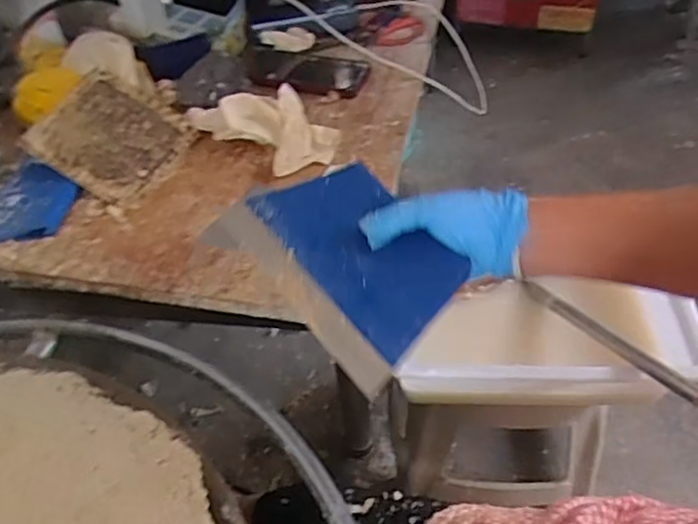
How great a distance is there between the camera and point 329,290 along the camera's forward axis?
18.31 inches

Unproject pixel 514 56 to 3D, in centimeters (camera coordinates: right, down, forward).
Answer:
(54.5, -67.5, 207.4)

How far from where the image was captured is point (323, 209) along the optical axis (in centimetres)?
50.3

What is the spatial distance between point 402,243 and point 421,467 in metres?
0.578

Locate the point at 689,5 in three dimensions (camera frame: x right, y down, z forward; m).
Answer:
(1.030, -0.776, 1.909)

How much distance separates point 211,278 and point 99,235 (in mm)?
150

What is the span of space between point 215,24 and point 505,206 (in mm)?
635

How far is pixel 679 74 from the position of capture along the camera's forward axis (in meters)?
1.808

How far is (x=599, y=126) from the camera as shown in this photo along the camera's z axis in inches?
65.58

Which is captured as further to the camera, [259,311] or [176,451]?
[259,311]

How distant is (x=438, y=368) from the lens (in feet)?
2.253

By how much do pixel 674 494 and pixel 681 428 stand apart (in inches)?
4.79

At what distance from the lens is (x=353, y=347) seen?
0.435 m

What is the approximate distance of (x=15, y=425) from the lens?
502 mm

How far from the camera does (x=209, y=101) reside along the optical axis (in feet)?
2.750

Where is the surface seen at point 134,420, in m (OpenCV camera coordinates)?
(-0.168, 0.125, 0.495)

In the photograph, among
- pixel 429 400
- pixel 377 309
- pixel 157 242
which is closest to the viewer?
pixel 377 309

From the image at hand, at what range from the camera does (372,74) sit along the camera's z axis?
0.867 meters

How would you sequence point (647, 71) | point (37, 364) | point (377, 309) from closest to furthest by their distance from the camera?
point (377, 309) < point (37, 364) < point (647, 71)

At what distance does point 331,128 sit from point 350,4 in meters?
0.290

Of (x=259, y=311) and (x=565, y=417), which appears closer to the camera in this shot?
(x=259, y=311)

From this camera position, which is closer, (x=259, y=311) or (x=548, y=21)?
(x=259, y=311)

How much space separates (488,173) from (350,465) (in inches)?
33.02
